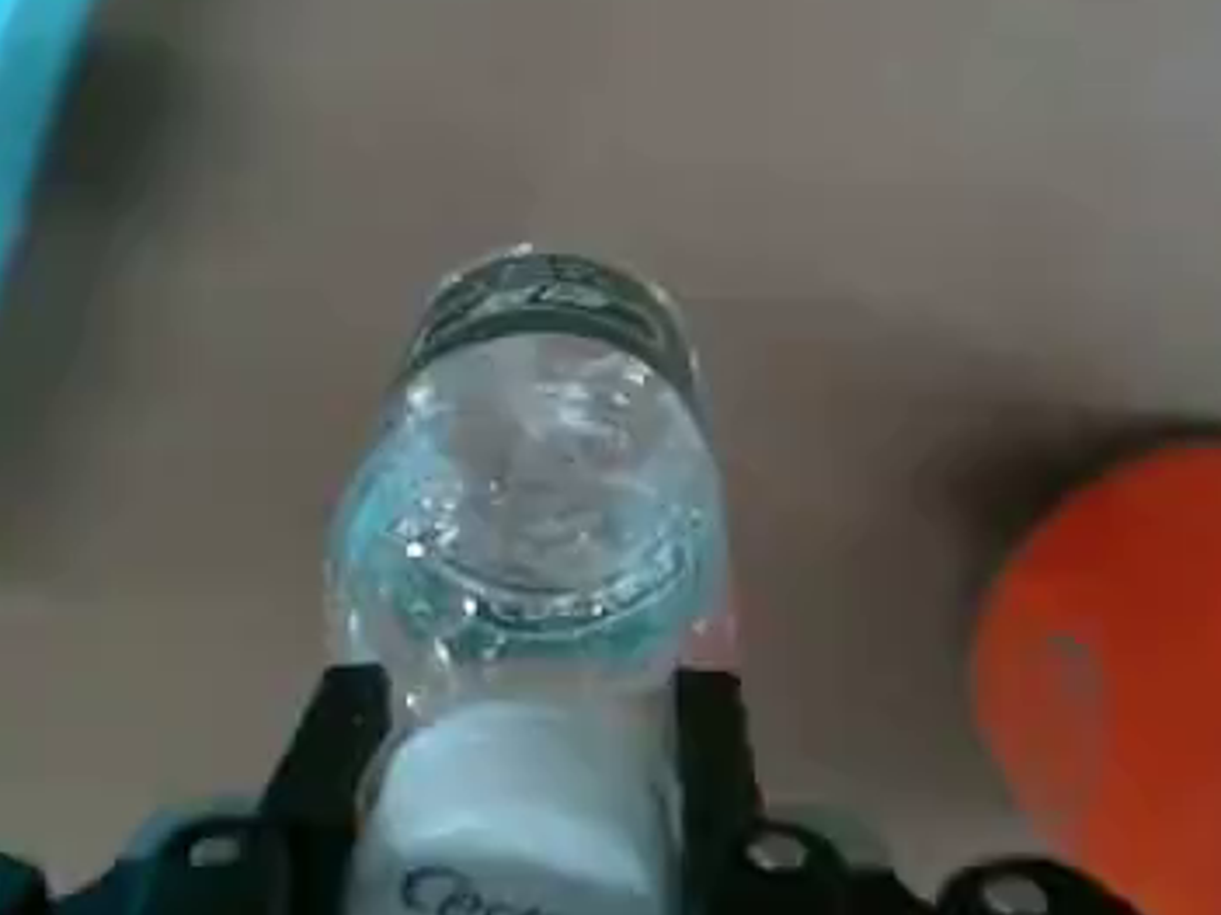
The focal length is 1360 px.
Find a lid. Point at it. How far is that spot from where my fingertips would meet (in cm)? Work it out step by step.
Where the fingertips would meet: pixel (536, 739), depth ≈ 15.6 cm
Lid: pixel (513, 857), depth ≈ 12.0 cm
Ahead = object depth − fingertip depth = 12.0 − 15.6 = -3.6 cm
Right of the fingertips ≈ 0.0 cm
Down from the fingertips ≈ -0.1 cm
Straight-line distance = √(ahead² + right² + down²) = √((-3.6)² + 0.0² + (-0.1)²) = 3.6 cm
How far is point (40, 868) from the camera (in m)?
0.57
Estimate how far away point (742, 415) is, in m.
0.53
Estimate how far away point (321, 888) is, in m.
0.12
